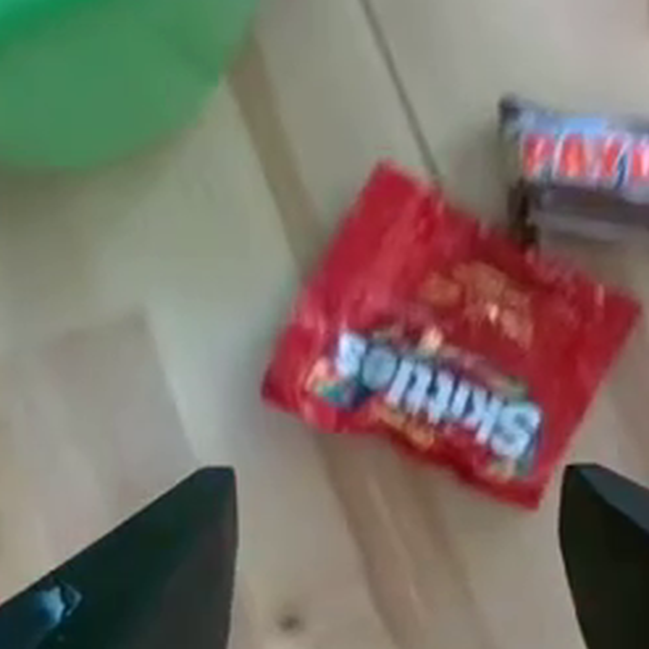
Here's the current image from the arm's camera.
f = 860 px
I'm curious how wide the red packet seen at [447, 369] is.
[a] 1 cm
[b] 2 cm
[c] 8 cm
[d] 4 cm

[c]

Guess how far the wrapped bar seen at [629, 174] is from the lens.
[a] 205 cm
[b] 22 cm
[c] 98 cm
[d] 46 cm

[b]

Say how far the red packet seen at [447, 369] is from the wrapped bar seen at [629, 174].
[a] 10 cm
[b] 7 cm
[c] 5 cm
[d] 3 cm

[b]

